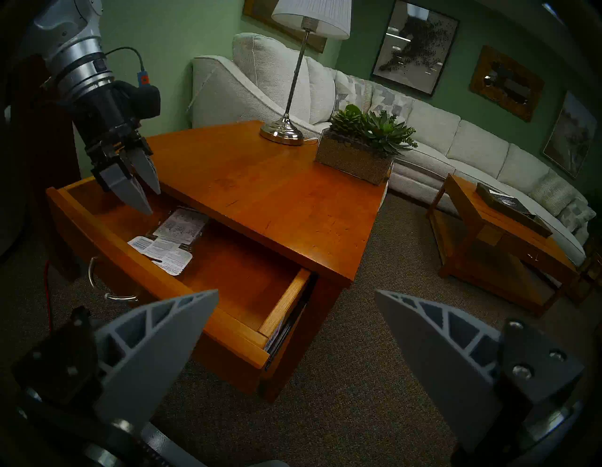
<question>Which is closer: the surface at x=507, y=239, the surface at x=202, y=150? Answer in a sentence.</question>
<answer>The surface at x=202, y=150 is the nearer one.</answer>
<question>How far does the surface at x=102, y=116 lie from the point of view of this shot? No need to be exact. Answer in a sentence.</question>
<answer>It's about 22 cm away.</answer>
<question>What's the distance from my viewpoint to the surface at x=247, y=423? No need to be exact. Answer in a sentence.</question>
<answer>It's about 59 cm away.</answer>
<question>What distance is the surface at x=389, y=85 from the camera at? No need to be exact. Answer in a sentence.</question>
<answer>I'd estimate 253 cm.</answer>
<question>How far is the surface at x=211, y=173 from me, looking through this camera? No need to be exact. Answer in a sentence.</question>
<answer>The camera is 44 cm from the surface at x=211, y=173.</answer>
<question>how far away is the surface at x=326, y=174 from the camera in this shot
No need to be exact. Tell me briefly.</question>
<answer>Estimated at 59 cm.</answer>
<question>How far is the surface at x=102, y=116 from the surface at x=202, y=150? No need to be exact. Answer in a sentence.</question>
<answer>It comes to 31 cm.</answer>
